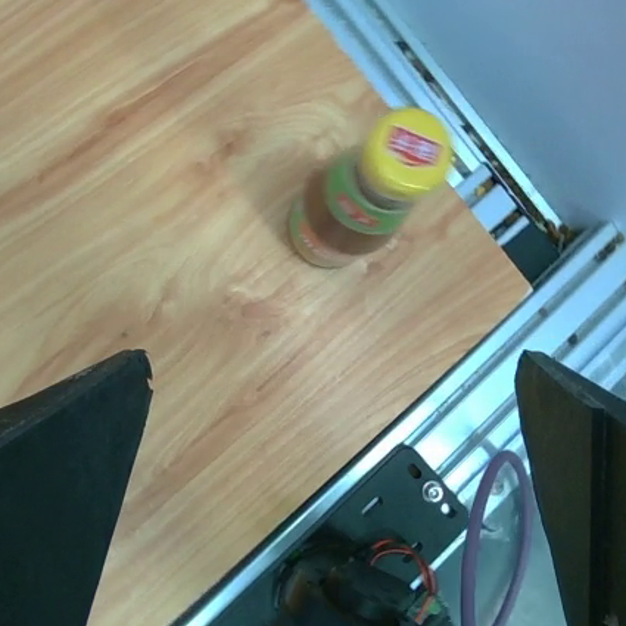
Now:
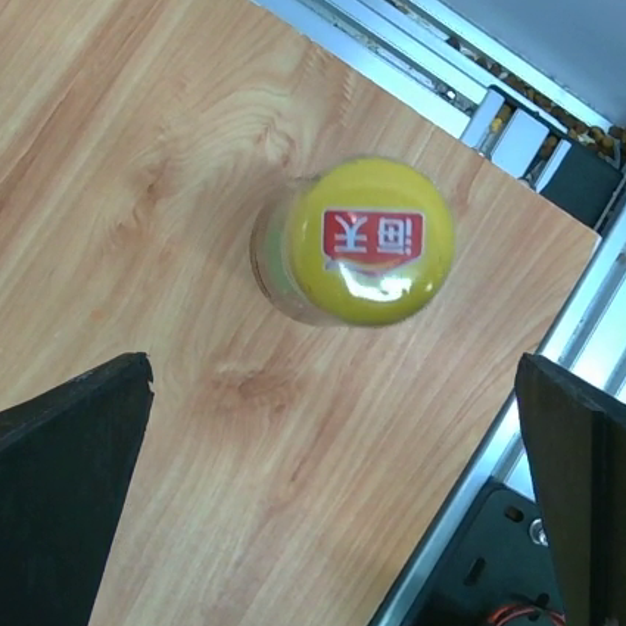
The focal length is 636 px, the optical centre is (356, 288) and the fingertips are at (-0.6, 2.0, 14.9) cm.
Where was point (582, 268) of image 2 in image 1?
[513, 307]
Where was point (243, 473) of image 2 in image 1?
[223, 373]
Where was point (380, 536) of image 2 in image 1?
[309, 457]
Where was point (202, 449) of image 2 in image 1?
[199, 344]
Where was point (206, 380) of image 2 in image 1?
[220, 293]
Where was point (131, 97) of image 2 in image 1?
[237, 80]
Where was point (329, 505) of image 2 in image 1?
[278, 420]
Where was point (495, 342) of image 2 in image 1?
[438, 337]
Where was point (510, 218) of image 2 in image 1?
[472, 253]
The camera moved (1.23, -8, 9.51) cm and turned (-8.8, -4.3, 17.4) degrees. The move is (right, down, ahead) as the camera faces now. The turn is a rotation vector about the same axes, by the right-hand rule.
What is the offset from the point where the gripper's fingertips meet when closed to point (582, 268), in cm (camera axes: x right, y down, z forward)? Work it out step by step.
In image 1: (513, 307)
Lens distortion: small
Without the rotation = (513, 307) rotated by (8.8, 4.3, -17.4) degrees = (550, 153)
Parallax in y = 153 − 268 = -115 px
Pixels from centre = 153 − 288 = -135 px
Depth = (focal length × move down − pixels from centre × move ahead) ÷ parallax = (636 × (-8) − (-135) × 9.51) ÷ (-115) = (-5088 − (-1283.85)) ÷ (-115) = -3804.15 ÷ (-115) = 33.1 cm
Right of the camera = (x − centre x) × depth ÷ focal length = (582 − 356) × 33.1 ÷ 636 = 11.8 cm
Down from the camera = (y − centre y) × depth ÷ focal length = (268 − 288) × 33.1 ÷ 636 = -1.0 cm
Offset = (right, down, depth) − fingertips = (11.8, -1.0, 33.1) − (-0.6, 2.0, 14.9) = (12.4, -3.0, 18.2) cm
Is that point where the fingertips would close? no
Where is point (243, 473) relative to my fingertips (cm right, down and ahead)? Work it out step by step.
In image 1: (223, 373)
Lens distortion: small
Without the rotation = (223, 373) rotated by (8.8, 4.3, -17.4) degrees = (289, 304)
Parallax in y = 304 − 473 = -169 px
Pixels from centre = 304 − 288 = 16 px
Depth = (focal length × move down − pixels from centre × move ahead) ÷ parallax = (636 × (-8) − 16 × 9.51) ÷ (-169) = (-5088 − 152.16) ÷ (-169) = -5240.16 ÷ (-169) = 31.0 cm
Right of the camera = (x − centre x) × depth ÷ focal length = (243 − 356) × 31.0 ÷ 636 = -5.5 cm
Down from the camera = (y − centre y) × depth ÷ focal length = (473 − 288) × 31.0 ÷ 636 = 9.0 cm
Offset = (right, down, depth) − fingertips = (-5.5, 9.0, 31.0) − (-0.6, 2.0, 14.9) = (-4.9, 7.0, 16.1) cm
Is that point where the fingertips would close? no
